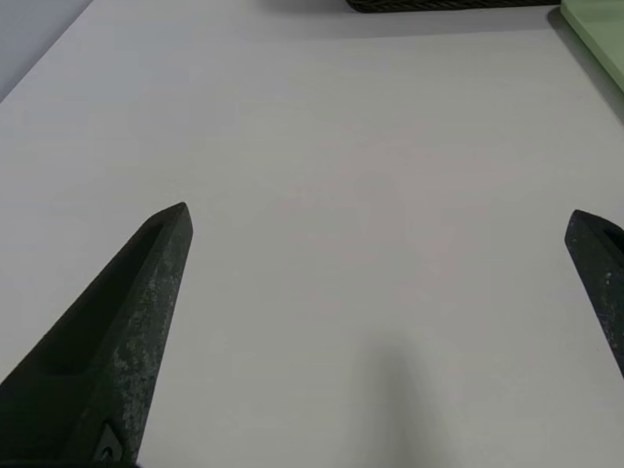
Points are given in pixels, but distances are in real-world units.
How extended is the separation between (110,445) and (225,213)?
0.197 m

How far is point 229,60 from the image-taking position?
1.302 feet

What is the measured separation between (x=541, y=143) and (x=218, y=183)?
18.7cm

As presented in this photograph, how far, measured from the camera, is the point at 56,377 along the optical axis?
0.241 feet

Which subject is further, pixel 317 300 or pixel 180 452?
pixel 317 300

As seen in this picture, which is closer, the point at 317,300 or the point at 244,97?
the point at 317,300

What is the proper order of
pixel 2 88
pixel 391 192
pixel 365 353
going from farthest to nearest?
1. pixel 2 88
2. pixel 391 192
3. pixel 365 353

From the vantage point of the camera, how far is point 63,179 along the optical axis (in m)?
0.305

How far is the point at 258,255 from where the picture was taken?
0.803 feet

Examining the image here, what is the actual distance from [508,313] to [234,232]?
5.34 inches

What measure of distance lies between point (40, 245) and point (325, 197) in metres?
0.149

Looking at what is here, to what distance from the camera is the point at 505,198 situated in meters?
0.257

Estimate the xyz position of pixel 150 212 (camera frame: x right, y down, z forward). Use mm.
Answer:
(-86, -12, 275)

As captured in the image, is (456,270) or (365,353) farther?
(456,270)

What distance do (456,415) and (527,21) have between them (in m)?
0.351

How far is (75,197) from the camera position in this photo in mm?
290

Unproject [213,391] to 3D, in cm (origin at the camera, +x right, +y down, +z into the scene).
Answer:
(-3.7, 6.1, 19.6)

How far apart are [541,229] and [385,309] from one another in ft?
0.295

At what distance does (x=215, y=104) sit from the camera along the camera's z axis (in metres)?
0.351

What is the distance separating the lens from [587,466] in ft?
0.528

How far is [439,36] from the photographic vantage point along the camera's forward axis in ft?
1.305

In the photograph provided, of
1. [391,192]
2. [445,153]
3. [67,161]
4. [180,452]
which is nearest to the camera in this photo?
[180,452]

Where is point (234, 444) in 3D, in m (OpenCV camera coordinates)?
(-0.027, 0.075, 0.180)
